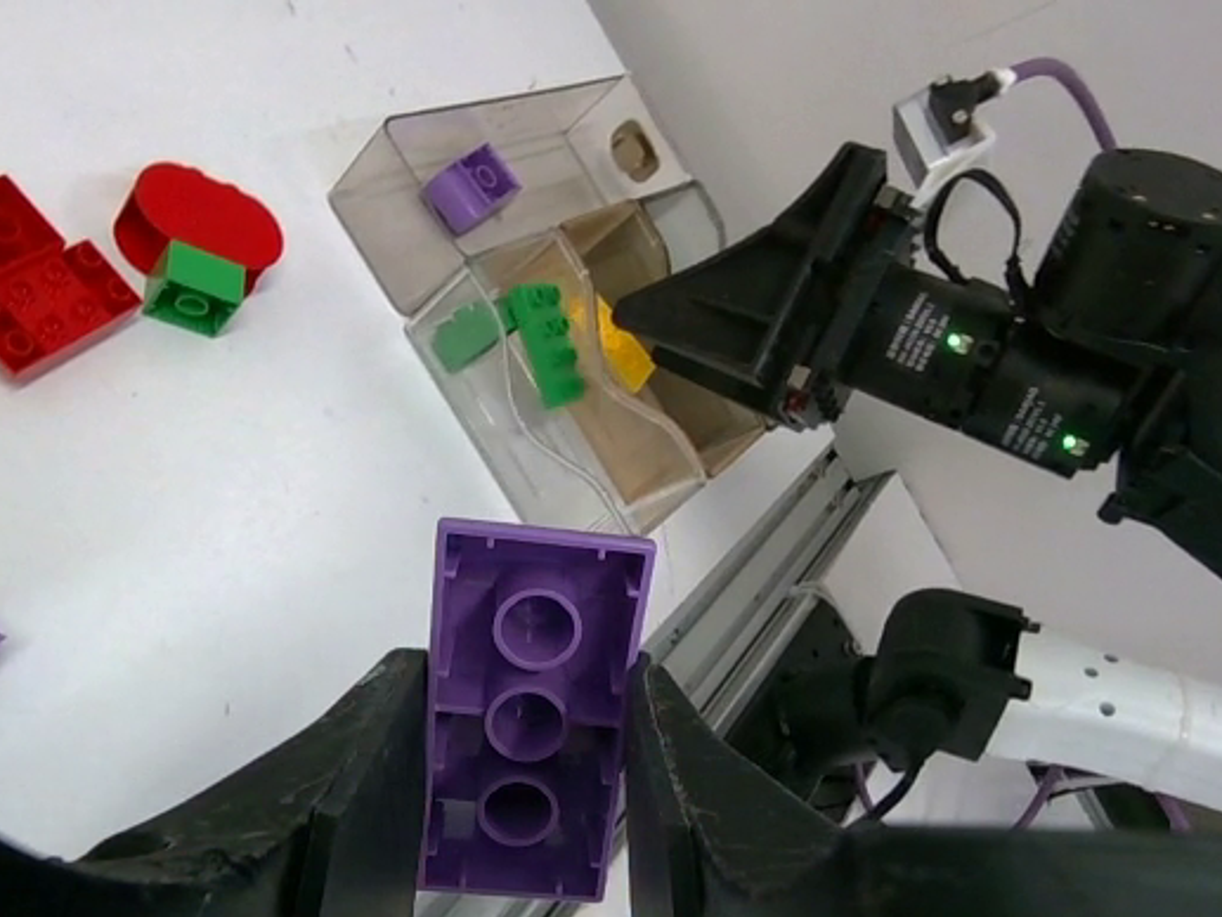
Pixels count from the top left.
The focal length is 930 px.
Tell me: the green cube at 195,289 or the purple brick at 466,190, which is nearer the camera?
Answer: Looking at the green cube at 195,289 and the purple brick at 466,190, the camera sits closer to the green cube.
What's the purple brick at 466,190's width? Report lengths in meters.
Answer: Width-wise, the purple brick at 466,190 comes in at 0.034 m.
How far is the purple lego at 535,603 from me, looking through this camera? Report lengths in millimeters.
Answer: The purple lego at 535,603 is at a depth of 140 mm.
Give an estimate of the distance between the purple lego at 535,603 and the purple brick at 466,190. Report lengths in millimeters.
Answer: Between the purple lego at 535,603 and the purple brick at 466,190, the distance is 435 mm.
